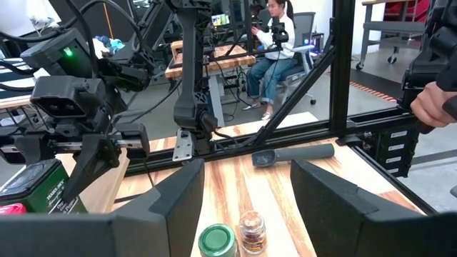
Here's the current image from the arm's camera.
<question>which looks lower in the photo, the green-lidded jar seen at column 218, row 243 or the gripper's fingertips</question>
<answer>The green-lidded jar seen at column 218, row 243</answer>
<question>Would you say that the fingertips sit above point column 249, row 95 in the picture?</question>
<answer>No</answer>
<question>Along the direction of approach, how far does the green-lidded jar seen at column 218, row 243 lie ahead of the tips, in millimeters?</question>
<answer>112mm</answer>
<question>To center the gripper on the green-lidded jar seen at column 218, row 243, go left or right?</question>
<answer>Left</answer>
